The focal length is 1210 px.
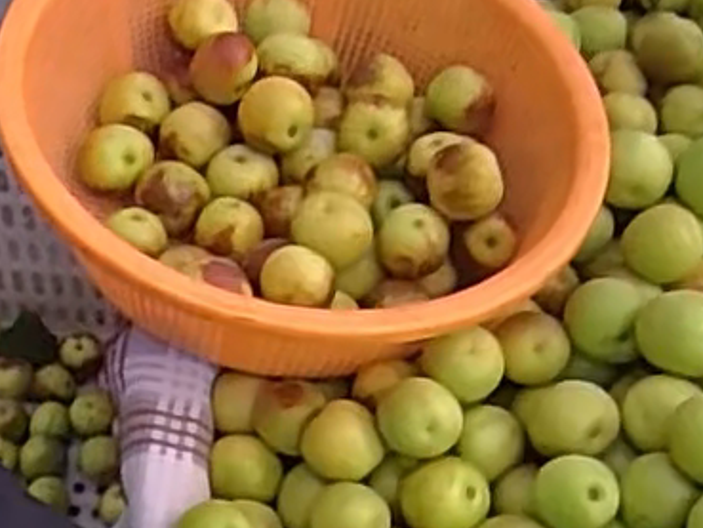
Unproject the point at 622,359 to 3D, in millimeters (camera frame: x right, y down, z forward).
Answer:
(111, 39, 512)

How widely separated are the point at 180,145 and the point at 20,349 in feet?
1.507

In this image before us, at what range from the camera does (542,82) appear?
2.002 feet

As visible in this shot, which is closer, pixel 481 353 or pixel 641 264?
pixel 481 353

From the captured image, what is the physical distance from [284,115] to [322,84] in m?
0.057

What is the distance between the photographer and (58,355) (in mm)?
953

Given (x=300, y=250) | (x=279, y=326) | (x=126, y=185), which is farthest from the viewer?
(x=126, y=185)

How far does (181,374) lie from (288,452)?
0.191 ft

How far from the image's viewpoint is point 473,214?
542mm

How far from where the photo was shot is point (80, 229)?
0.458 meters

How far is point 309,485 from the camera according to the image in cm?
49.6

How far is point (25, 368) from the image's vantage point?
935 mm

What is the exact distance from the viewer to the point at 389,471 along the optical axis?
0.503 metres

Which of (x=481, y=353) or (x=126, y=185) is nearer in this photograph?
(x=481, y=353)

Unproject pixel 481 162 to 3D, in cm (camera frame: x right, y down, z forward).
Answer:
(5.5, -4.3, 52.7)

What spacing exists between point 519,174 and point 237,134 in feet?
0.491

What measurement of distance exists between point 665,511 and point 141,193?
26.9 centimetres

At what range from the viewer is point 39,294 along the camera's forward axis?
0.964 m

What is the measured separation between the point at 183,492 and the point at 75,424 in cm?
44.4

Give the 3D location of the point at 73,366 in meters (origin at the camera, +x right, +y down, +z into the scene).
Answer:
(-0.222, 0.082, 0.950)

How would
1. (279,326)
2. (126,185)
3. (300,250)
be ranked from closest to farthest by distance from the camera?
(279,326)
(300,250)
(126,185)

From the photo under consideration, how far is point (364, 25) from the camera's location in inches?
26.19
